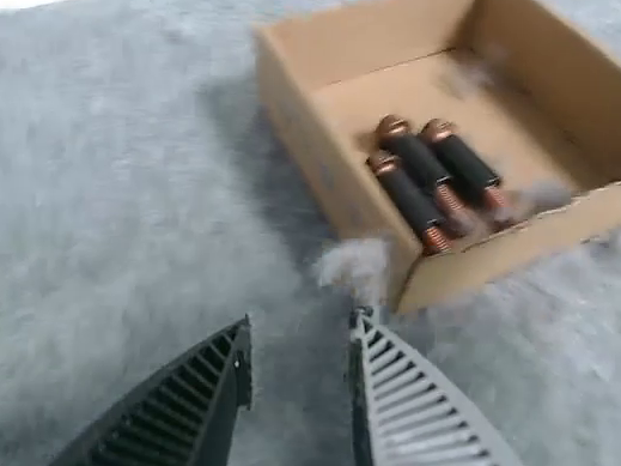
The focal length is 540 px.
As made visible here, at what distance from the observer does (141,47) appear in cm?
36.3

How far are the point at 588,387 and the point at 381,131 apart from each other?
0.156 metres

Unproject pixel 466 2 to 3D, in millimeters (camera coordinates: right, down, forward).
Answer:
(93, -138, 334)

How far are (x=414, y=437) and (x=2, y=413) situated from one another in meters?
0.186

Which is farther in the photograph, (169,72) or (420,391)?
(169,72)

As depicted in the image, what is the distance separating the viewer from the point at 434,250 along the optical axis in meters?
0.246

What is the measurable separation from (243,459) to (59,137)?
0.701ft

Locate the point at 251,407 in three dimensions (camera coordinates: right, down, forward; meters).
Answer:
(-0.023, 0.069, 0.212)

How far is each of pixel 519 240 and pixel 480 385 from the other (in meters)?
0.061

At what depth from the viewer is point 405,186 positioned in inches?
10.47

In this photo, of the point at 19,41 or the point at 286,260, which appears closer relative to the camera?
the point at 286,260

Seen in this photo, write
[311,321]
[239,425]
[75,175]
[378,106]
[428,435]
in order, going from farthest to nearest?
[378,106] → [75,175] → [311,321] → [239,425] → [428,435]

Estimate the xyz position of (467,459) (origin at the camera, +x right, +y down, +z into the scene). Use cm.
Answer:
(2.4, 3.5, 8.4)

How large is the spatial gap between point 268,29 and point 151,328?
164mm

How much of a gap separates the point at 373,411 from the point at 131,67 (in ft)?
1.038

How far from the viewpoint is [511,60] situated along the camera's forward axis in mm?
345

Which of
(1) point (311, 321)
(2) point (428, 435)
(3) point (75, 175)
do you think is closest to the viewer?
(2) point (428, 435)

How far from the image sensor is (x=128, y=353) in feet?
0.738

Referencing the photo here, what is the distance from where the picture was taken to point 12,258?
0.836ft

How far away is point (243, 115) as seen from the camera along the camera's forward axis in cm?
32.5

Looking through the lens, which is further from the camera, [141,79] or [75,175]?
[141,79]

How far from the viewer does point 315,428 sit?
20.8 centimetres

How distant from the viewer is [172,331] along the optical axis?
0.762 ft
